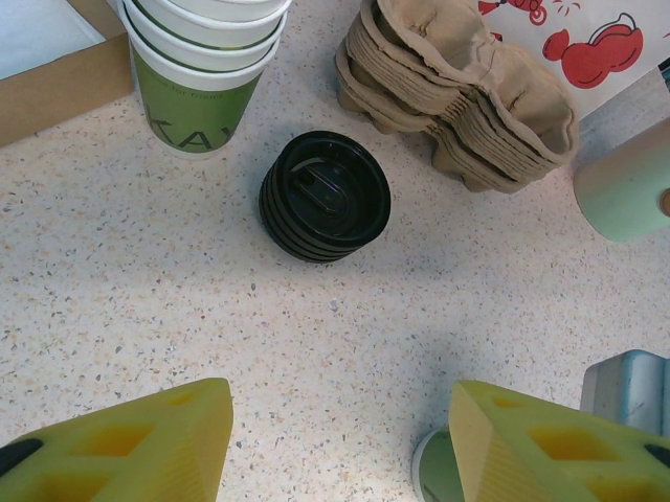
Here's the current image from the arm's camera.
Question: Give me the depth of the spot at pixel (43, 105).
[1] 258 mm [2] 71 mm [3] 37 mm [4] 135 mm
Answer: 1

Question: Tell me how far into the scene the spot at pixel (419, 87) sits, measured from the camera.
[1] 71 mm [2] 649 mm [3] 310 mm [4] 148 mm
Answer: 3

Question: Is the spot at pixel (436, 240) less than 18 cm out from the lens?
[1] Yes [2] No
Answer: 2

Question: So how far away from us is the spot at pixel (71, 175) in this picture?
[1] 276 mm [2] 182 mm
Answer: 1

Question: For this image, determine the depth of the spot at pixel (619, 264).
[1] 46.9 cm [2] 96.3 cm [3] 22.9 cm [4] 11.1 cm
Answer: 1

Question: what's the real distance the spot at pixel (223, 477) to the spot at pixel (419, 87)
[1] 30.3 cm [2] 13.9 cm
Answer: 1

